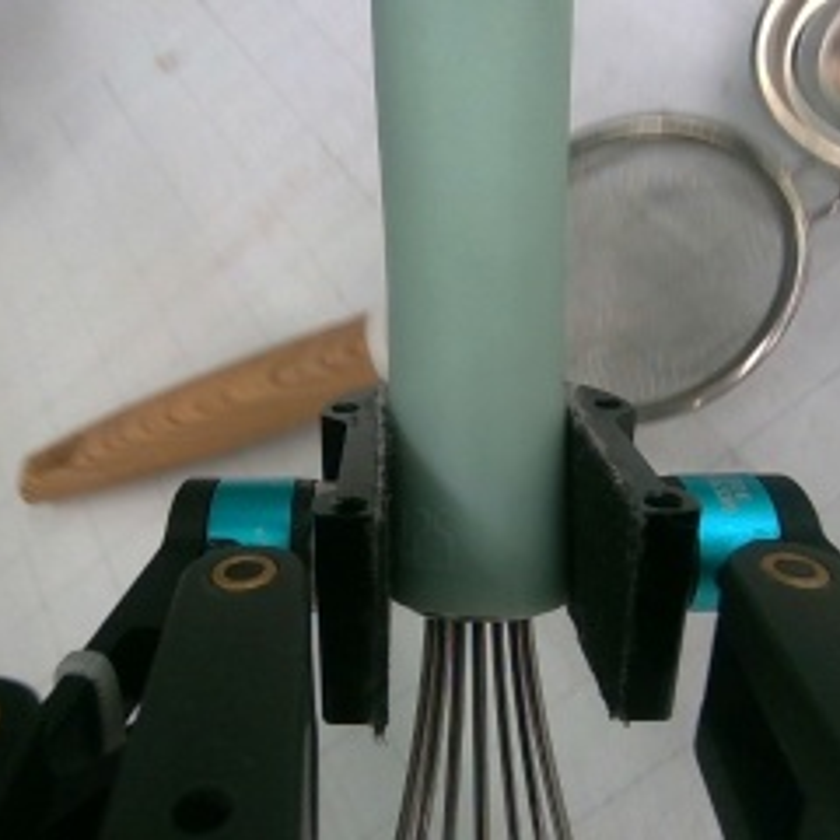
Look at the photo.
A mislabeled point sits on the wooden handle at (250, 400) although it was supposed to mark the sieve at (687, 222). Is the mistake an offset to the left or right?
Answer: left
If the wooden handle were moved slightly rightward in the frame, would it get farther from the sieve in the image?
Answer: no
